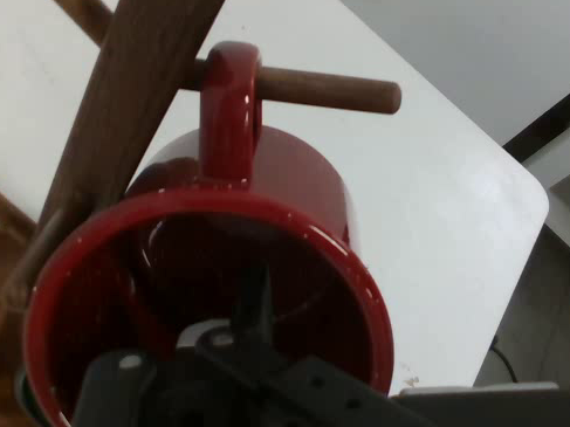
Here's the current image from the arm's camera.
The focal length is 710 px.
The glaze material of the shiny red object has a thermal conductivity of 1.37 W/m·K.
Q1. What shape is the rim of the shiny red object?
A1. The rim is round.

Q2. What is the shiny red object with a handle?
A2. a mug

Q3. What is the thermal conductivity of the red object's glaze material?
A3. 1.37 W/m·K

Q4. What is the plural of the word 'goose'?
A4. geese

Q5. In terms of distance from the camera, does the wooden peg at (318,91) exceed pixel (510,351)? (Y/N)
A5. N

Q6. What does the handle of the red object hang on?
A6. a wooden peg

